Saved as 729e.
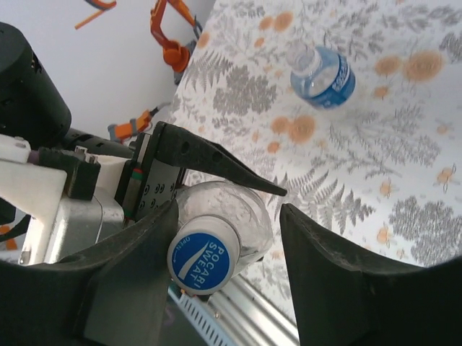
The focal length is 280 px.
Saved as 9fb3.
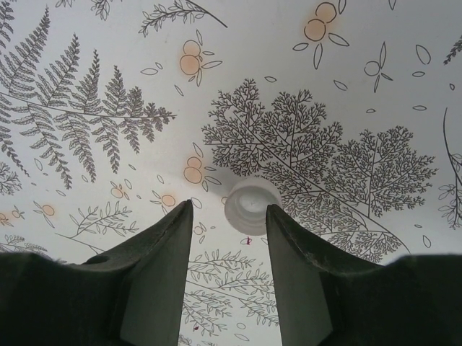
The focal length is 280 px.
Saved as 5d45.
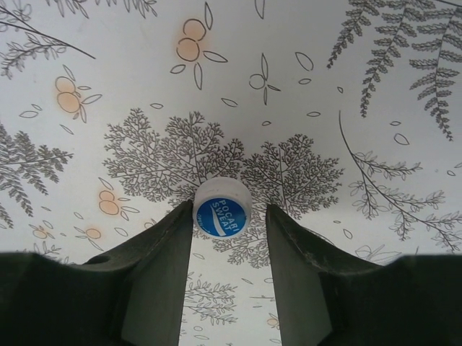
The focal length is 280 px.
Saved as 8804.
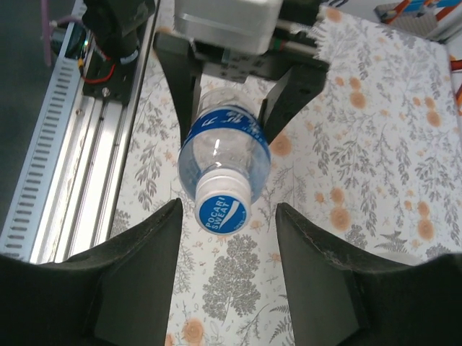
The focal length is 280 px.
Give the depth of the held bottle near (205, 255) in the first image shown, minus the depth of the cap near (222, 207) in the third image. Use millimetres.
-20mm
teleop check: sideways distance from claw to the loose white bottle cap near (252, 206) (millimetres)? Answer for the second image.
right: 13mm
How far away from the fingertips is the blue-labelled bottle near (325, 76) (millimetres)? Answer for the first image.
221mm
